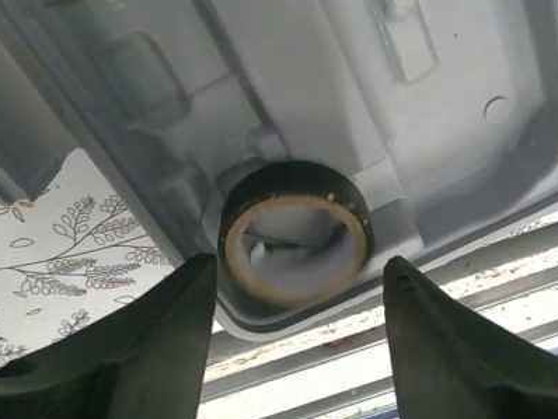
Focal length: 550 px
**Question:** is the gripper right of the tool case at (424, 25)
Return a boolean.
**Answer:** false

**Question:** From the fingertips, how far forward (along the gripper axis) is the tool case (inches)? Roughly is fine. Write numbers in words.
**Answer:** two inches

